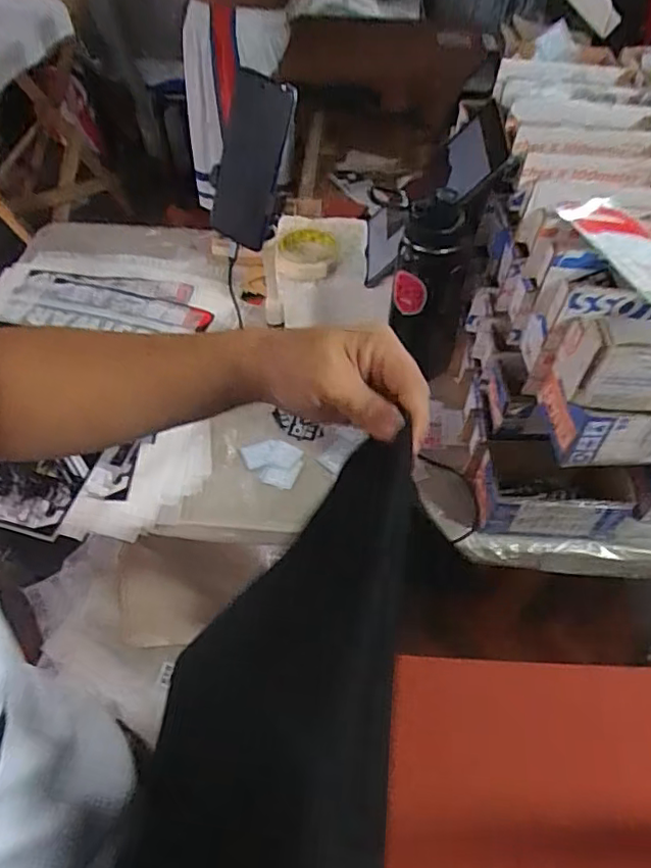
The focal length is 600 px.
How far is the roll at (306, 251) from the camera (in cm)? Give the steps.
Edge pixels: (275, 254), (338, 254)
Actual size ≈ 9.2 cm
Size in the image = 338 - 275 = 63 px
Depth = focal length * actual size / size in the image = 600 * 9.2 / 63 = 87.6 cm
